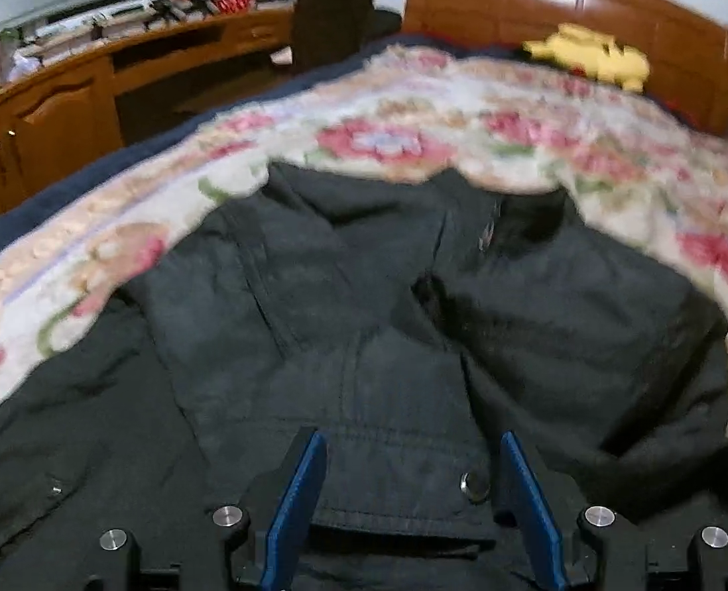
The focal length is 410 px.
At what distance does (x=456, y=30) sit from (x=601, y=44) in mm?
574

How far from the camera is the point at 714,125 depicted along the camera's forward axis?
1103mm

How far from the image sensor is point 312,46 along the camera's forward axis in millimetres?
1101

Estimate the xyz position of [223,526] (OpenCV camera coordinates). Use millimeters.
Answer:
(-28, 43, 67)

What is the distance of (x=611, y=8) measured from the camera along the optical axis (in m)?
1.095

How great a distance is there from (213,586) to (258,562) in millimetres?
11

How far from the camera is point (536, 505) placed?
0.073m

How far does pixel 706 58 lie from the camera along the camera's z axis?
100.1 cm

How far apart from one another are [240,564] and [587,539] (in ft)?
0.211

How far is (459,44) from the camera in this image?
1407mm

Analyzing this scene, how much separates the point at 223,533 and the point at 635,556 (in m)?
0.075

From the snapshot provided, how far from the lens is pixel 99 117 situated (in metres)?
0.952

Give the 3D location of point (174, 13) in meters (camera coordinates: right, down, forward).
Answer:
(-0.822, -1.171, 1.302)

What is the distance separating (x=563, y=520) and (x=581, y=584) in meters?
0.016

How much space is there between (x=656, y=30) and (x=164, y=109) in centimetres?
183.0

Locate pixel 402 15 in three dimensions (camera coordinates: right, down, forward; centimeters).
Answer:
(12.4, -117.8, 145.1)

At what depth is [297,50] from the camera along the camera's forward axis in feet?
3.469

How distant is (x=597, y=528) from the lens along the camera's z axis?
0.196 feet
